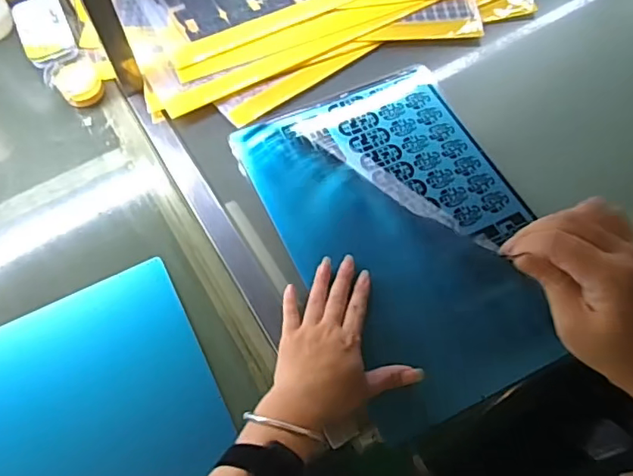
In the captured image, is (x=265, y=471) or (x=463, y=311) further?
(x=463, y=311)

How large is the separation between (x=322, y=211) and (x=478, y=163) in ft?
0.658

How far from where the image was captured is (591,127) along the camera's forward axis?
925 millimetres

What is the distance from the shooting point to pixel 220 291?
1.867 feet

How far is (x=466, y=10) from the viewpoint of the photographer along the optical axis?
2.454 feet

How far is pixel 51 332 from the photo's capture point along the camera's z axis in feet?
1.806

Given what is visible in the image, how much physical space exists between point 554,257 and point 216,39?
0.549m

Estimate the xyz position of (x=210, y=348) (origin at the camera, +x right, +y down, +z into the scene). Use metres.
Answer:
(-0.107, 0.112, 0.539)

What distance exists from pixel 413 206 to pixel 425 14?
1.040 ft

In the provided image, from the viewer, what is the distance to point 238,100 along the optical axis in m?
0.687

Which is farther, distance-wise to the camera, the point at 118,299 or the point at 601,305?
the point at 118,299

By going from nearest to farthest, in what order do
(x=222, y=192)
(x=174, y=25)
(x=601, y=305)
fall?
1. (x=601, y=305)
2. (x=222, y=192)
3. (x=174, y=25)

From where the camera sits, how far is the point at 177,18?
29.06 inches

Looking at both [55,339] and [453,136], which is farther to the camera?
[453,136]

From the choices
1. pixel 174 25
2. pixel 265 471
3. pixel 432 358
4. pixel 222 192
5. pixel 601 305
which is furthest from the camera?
pixel 174 25

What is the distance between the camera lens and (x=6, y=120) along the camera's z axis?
793 mm

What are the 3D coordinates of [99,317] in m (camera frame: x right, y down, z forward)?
(-0.230, 0.085, 0.562)

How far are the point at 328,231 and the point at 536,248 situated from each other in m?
0.281

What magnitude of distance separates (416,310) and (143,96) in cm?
43.8

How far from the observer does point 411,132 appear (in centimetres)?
66.6

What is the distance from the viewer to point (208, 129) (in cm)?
66.8

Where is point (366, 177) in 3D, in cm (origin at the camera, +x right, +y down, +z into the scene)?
(6.0, -7.2, 63.1)

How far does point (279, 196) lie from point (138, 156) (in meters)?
0.183
